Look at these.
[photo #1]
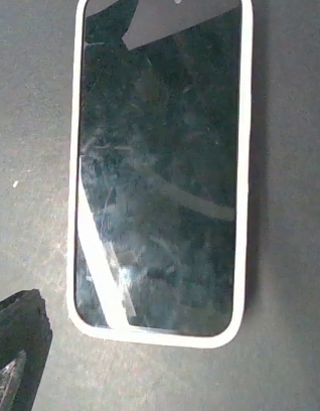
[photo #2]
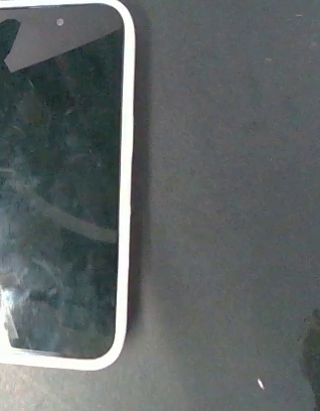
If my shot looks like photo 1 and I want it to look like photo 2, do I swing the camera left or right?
right
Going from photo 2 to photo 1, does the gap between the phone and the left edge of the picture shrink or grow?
grow
